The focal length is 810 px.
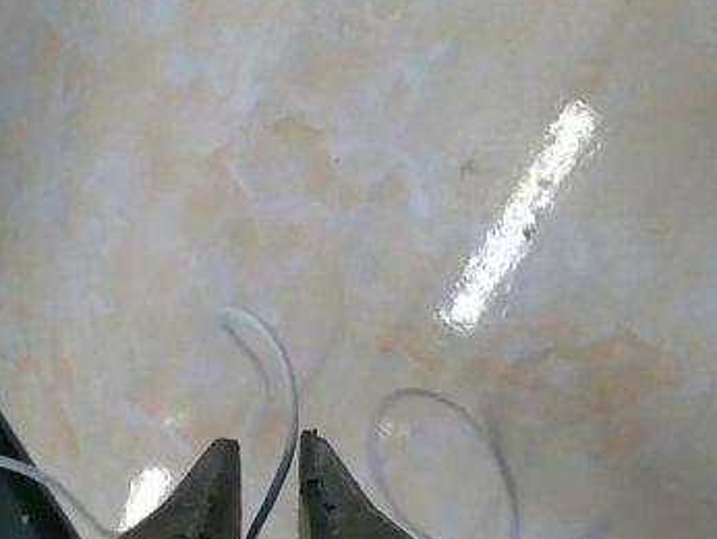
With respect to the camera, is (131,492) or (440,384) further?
(131,492)

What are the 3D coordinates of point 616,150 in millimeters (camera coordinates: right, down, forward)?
(55, -25, 182)

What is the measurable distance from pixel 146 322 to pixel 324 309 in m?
0.082

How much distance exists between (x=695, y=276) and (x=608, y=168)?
30mm

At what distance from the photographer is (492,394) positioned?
196 mm

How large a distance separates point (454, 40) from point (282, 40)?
61mm

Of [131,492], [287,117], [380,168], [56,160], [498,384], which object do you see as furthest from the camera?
[56,160]

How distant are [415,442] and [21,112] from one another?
0.773 feet

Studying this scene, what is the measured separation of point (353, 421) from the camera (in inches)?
8.71

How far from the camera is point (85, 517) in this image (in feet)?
0.978

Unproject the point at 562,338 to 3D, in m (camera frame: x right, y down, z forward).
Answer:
(0.046, 0.016, 0.186)

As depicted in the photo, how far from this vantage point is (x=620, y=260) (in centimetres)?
18.0

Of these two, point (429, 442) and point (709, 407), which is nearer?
point (709, 407)

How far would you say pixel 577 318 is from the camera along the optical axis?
18.5cm

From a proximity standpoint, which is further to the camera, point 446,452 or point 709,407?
point 446,452

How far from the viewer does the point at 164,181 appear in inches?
10.98

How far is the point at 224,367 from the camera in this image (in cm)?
25.4

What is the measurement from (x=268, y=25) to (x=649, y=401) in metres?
0.155

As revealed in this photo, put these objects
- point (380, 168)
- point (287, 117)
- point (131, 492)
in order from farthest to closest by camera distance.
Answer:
point (131, 492)
point (287, 117)
point (380, 168)

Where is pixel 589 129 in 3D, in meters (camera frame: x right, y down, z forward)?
(0.051, -0.030, 0.187)

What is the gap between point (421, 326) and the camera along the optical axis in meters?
0.210

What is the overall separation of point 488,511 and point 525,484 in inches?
0.49

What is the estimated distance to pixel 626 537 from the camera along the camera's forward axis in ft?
0.569
